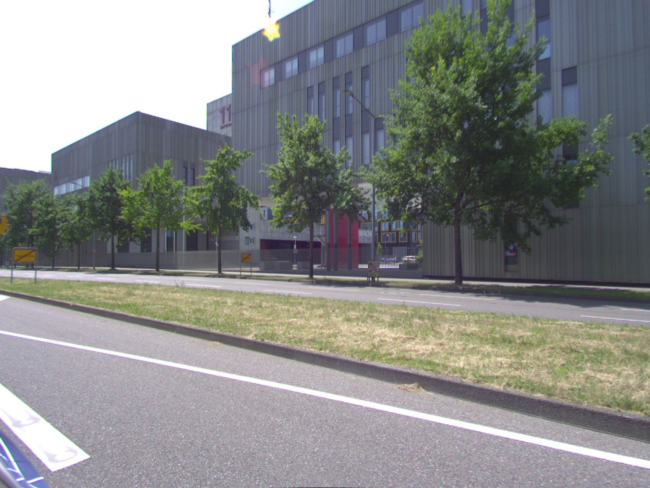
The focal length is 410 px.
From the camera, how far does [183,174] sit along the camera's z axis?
206 ft

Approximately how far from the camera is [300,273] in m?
36.0

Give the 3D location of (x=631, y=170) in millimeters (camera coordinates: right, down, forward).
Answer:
(15844, -3704, 20994)

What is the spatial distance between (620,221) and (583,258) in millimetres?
2520

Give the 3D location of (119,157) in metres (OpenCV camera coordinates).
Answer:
(-30.70, -12.59, 60.41)

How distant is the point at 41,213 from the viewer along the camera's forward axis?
57.3 metres

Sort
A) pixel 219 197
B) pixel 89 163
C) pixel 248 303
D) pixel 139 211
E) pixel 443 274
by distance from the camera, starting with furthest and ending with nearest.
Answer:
pixel 89 163 > pixel 139 211 > pixel 219 197 > pixel 443 274 > pixel 248 303

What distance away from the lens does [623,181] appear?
2119 centimetres

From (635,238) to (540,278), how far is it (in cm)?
490

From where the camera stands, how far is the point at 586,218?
22212mm

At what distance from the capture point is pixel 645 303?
1406 centimetres

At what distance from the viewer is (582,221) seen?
2232 centimetres

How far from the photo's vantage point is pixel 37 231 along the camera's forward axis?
5708 centimetres

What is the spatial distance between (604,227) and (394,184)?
11.6m

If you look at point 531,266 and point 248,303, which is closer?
point 248,303

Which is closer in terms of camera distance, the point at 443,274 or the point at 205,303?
the point at 205,303

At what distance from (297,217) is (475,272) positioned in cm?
1184

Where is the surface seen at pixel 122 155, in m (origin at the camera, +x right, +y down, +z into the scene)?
(-30.04, -12.65, 59.92)

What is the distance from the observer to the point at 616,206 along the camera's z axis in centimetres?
2138

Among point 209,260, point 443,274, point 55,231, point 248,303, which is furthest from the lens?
point 55,231

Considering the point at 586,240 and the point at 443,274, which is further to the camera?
the point at 443,274

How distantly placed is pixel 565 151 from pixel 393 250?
40.6ft

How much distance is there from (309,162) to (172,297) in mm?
13096
